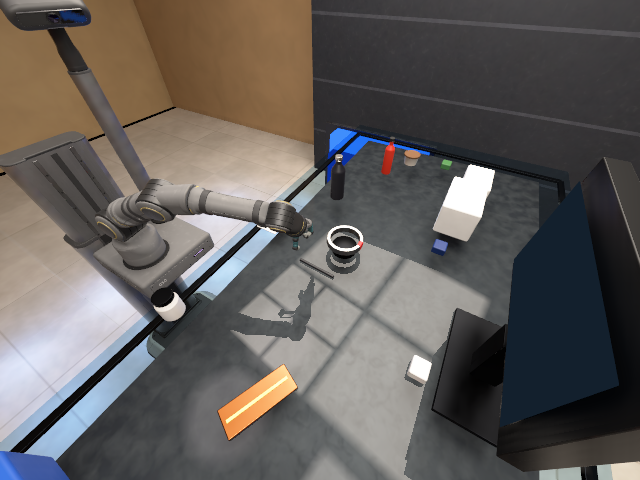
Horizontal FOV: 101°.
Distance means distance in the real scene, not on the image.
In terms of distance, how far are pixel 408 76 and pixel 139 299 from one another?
2242 mm

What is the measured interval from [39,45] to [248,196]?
2.868 metres

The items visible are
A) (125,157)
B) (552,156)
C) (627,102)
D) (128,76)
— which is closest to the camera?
(125,157)

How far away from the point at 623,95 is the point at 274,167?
271.3cm

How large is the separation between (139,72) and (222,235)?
3.268 m

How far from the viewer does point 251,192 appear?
2670mm

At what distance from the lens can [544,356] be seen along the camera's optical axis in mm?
379

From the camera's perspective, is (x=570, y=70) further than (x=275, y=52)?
No

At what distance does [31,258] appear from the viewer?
6.786 ft

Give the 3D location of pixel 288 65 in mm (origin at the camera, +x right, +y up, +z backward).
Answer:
(-346, 1918, -2876)

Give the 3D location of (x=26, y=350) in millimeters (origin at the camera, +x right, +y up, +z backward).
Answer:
(-1764, -664, -1572)

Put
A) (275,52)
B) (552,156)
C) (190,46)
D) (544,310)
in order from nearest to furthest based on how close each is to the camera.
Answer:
(544,310) → (552,156) → (275,52) → (190,46)

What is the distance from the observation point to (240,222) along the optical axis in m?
2.357

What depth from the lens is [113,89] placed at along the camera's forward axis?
139.15 inches

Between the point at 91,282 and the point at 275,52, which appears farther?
the point at 275,52

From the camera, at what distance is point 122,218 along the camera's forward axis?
72.2 cm

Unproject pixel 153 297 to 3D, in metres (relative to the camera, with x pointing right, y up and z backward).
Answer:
(-0.458, -0.158, -0.719)

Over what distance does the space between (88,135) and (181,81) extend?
145.4 centimetres

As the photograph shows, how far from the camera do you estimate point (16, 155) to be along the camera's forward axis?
716mm

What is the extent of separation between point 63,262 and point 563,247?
2899mm

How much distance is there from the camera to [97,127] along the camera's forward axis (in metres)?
3.533

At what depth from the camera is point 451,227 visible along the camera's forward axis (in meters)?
0.974

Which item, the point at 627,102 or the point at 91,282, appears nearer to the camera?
the point at 627,102
